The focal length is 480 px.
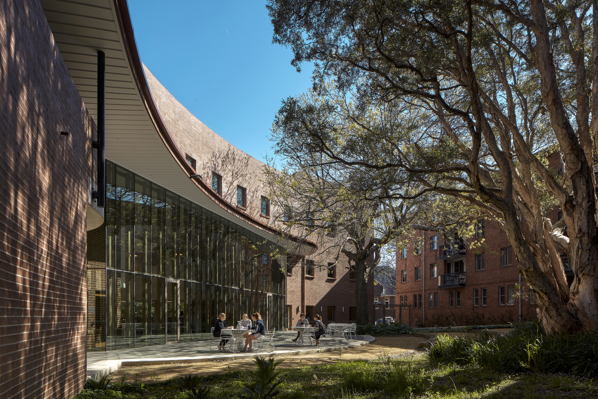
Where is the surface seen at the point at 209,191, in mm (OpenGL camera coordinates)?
(-3237, 298, -17312)

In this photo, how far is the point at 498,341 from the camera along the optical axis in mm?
10562

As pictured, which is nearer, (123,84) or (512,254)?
(123,84)

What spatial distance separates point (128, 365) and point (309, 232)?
1209 cm

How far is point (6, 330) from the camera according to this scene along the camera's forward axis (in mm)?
4465

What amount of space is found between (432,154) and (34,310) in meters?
10.3

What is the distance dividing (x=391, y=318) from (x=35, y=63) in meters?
61.3

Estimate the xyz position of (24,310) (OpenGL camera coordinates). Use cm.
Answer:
(-293, -118, -509)

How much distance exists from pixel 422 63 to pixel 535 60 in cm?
291

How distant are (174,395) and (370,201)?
10908mm

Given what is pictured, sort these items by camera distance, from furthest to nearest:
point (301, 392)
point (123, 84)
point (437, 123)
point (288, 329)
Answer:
point (288, 329)
point (437, 123)
point (123, 84)
point (301, 392)

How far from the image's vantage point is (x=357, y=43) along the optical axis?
13695mm

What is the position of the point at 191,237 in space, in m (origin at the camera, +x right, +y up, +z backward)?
(-4.36, -1.54, -19.38)

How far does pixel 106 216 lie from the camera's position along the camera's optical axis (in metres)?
14.1

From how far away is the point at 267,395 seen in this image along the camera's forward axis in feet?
14.6

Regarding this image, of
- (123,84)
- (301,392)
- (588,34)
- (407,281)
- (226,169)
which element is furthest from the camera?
(407,281)

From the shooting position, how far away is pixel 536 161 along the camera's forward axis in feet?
40.1

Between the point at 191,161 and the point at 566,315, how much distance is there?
17702 millimetres

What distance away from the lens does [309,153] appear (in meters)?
15.5

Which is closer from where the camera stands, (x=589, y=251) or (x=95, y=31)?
(x=95, y=31)

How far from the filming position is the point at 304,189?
2178 centimetres

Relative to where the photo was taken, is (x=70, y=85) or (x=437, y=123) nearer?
(x=70, y=85)

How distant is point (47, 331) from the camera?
607 cm
